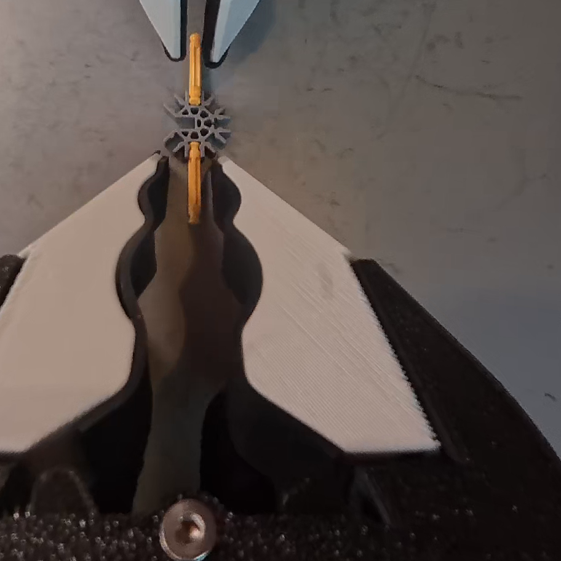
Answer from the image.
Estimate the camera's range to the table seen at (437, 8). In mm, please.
174 mm.
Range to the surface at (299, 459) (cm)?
7.4 cm.
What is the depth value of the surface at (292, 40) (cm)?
16.2 cm.
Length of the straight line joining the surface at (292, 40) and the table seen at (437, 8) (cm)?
5.4 cm.
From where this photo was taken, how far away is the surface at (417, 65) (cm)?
17.0 cm.
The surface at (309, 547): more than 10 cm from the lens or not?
No.
